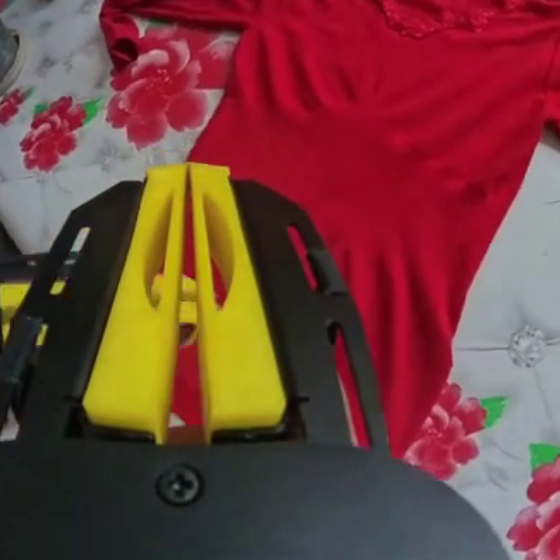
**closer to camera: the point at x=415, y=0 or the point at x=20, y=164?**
point at x=415, y=0

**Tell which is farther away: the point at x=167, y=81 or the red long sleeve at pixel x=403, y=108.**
point at x=167, y=81

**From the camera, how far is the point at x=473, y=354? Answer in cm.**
33.4

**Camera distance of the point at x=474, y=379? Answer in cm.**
33.0

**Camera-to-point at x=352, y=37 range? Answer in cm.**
39.4

